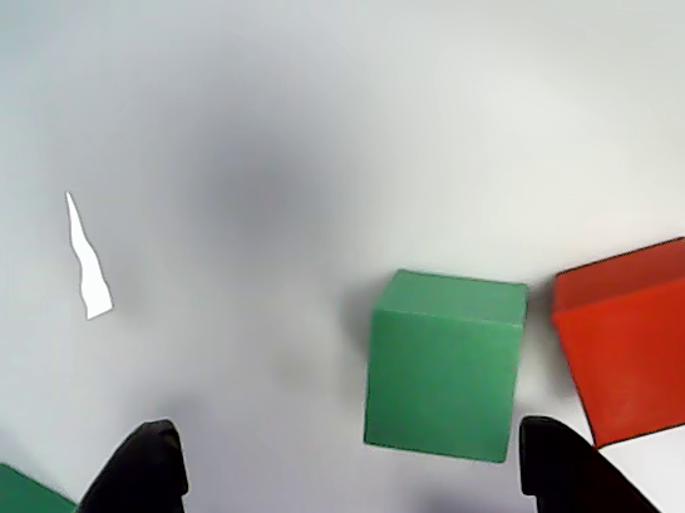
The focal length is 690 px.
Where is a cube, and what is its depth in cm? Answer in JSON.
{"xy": [447, 333], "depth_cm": 8.9}
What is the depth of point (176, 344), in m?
0.112
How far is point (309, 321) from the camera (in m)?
0.107
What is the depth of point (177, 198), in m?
0.106
